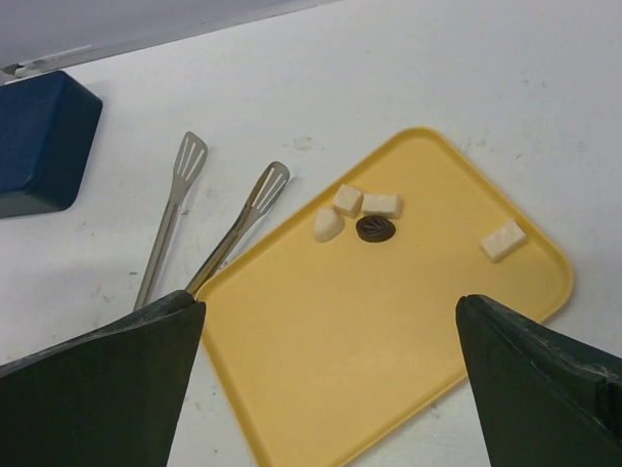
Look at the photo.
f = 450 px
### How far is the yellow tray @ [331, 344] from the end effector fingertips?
25.9 centimetres

